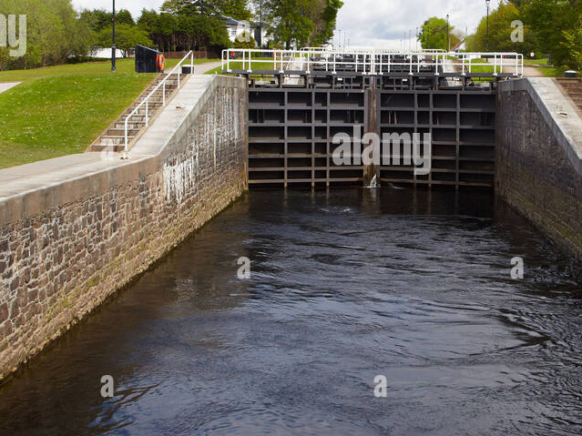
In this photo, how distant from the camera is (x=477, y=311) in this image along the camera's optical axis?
13.4 metres

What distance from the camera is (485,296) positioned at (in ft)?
47.1

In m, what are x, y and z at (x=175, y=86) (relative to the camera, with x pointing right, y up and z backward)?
(-3.31, 3.80, -24.73)

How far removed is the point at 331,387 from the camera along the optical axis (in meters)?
10.3

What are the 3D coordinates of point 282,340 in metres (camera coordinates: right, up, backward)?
(-0.10, -1.75, -12.16)

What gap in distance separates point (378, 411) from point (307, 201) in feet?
56.7

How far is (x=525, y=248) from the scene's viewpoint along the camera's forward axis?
18507 millimetres

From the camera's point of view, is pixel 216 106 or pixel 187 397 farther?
pixel 216 106

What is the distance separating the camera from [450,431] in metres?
8.92

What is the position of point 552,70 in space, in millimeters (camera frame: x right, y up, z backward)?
(16414, 9281, -51306)

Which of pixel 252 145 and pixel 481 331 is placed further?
pixel 252 145

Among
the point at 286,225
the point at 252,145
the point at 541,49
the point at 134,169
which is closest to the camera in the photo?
the point at 134,169

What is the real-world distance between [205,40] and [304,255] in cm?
6025

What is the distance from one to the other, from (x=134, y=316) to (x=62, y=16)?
6219 cm

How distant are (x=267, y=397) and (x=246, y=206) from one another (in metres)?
16.0

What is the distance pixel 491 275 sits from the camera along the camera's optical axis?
52.3ft

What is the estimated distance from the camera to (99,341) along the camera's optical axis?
12.2 meters

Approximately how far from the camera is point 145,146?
1821 centimetres

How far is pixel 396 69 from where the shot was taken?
33449mm

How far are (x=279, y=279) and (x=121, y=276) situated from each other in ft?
9.28

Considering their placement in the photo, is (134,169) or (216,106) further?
(216,106)

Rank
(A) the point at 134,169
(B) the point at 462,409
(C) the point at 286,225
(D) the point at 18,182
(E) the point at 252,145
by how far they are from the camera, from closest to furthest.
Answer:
(B) the point at 462,409, (D) the point at 18,182, (A) the point at 134,169, (C) the point at 286,225, (E) the point at 252,145

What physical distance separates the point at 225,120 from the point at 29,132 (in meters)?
6.53
